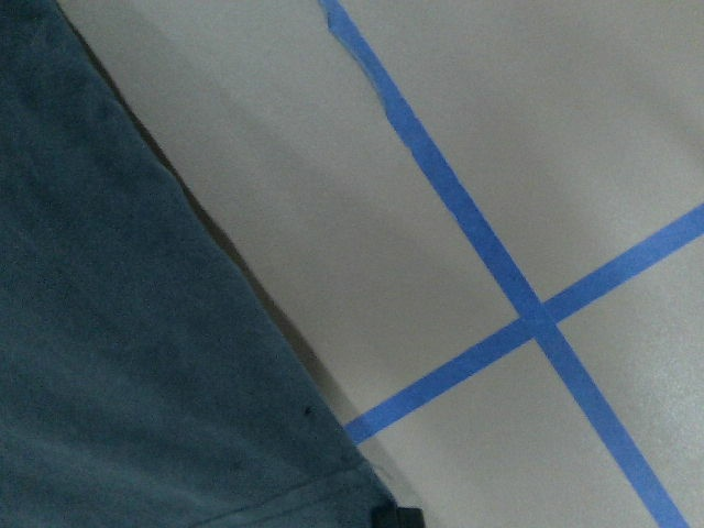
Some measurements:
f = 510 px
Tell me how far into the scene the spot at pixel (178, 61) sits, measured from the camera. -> Depth: 20.9 cm.
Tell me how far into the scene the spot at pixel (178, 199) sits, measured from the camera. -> Depth: 20.9 cm.
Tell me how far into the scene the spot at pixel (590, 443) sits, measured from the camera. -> Depth: 20.5 cm.
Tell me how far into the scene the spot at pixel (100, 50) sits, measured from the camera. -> Depth: 21.2 cm.
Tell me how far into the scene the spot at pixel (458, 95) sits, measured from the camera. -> Depth: 19.8 cm.
